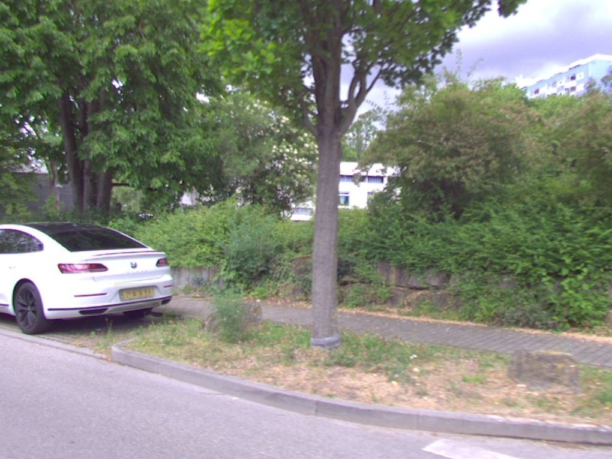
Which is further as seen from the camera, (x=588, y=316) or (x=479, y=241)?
(x=479, y=241)

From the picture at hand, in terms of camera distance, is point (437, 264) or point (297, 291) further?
point (297, 291)

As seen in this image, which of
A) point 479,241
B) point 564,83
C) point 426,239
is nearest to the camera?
point 564,83

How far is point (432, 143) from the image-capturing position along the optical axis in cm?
870

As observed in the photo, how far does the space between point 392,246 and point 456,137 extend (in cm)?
186

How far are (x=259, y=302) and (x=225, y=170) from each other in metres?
4.28

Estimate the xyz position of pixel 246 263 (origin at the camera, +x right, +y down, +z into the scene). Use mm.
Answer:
(-1045, 578, 10522)

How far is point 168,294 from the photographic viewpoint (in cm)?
824

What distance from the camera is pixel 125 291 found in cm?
766

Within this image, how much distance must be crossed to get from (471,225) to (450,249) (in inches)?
21.0

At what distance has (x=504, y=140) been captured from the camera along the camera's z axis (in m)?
8.70

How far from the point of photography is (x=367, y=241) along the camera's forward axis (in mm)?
9503

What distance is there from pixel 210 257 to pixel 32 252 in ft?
11.4

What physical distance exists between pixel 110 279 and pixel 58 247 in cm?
80

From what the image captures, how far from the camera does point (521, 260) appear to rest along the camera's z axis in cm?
769

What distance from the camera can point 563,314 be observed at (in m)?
7.17

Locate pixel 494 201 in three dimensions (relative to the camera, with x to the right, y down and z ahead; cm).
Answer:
(273, -40, 857)

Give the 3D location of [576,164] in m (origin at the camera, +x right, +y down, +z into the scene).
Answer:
(3.36, -0.79, 7.36)

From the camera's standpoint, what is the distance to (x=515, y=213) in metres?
8.12

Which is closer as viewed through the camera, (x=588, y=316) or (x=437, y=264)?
(x=588, y=316)

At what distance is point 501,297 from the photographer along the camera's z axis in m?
7.80

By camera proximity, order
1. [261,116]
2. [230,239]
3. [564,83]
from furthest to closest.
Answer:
[261,116] > [230,239] > [564,83]

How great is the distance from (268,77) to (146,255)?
12.4 ft
